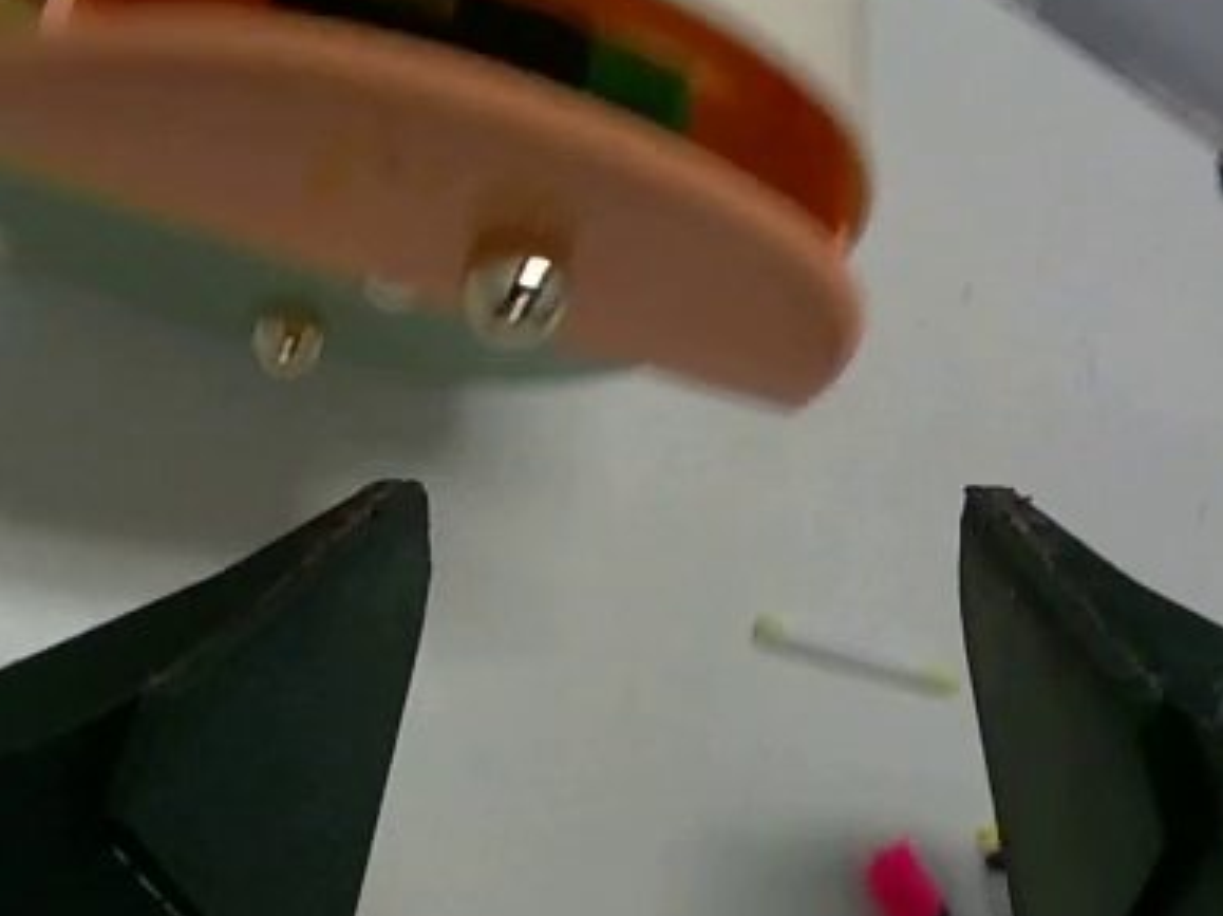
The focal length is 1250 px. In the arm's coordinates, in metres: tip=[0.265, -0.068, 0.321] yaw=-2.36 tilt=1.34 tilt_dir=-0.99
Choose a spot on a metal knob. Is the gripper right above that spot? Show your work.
Metal knob: at (514, 296)
Going straight down, the gripper lands at: (65, 717)
Error right in the image ≈ 0.023 m
Error up in the image ≈ 0.067 m
Image right, in the arm's axes = (cos(yaw), sin(yaw)) = (cos(-2.36), sin(-2.36)) = (-0.710, -0.704)
Image up, in the arm's axes = (-sin(yaw), cos(yaw)) = (0.704, -0.710)
Move = error right · image right + error up · image up = 0.023 · (-0.710, -0.704) + 0.067 · (0.704, -0.710) = (0.031, -0.064) m
Goal = tip + move = (0.265, -0.068) + (0.031, -0.064) = (0.296, -0.132) m
Length of the move = √(0.031² + (-0.064)²) = 0.071 m
Lined up (within 0.02 m)? 0.071 ≥ 0.02, so no
